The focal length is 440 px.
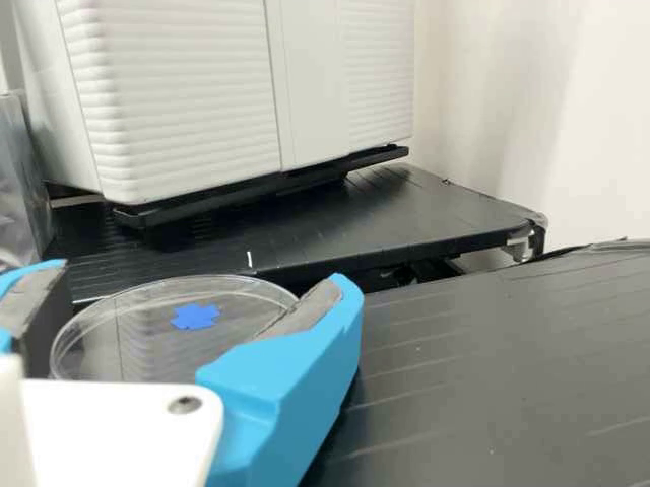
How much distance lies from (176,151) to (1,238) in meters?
0.129

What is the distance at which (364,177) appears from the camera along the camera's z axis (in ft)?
1.583

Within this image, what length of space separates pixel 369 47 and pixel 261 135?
14.5 cm

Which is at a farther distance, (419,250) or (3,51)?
(3,51)

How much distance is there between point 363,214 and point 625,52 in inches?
8.24

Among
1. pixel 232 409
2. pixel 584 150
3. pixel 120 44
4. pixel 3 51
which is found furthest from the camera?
pixel 3 51

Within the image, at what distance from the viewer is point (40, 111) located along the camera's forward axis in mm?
350

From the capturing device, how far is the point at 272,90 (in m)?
0.343

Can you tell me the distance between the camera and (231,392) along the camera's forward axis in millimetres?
73

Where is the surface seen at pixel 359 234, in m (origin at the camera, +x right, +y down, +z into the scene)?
(0.021, -0.006, 0.318)

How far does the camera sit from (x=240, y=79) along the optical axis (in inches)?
12.64

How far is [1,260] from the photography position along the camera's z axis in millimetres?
303

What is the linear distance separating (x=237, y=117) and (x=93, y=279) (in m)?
0.148

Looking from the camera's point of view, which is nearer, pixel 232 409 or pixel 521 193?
pixel 232 409

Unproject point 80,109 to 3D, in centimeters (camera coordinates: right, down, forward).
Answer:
(-16.2, -8.8, 29.2)

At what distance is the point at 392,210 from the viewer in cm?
36.6

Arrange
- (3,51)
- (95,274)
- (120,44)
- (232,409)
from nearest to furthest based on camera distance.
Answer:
1. (232,409)
2. (120,44)
3. (95,274)
4. (3,51)

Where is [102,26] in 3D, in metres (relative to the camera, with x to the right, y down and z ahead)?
(-0.130, -0.125, 0.257)

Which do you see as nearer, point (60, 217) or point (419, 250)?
point (419, 250)

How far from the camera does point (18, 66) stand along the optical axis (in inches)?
14.01

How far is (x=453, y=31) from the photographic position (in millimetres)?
451

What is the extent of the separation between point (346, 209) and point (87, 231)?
0.220 meters

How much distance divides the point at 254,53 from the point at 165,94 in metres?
0.076
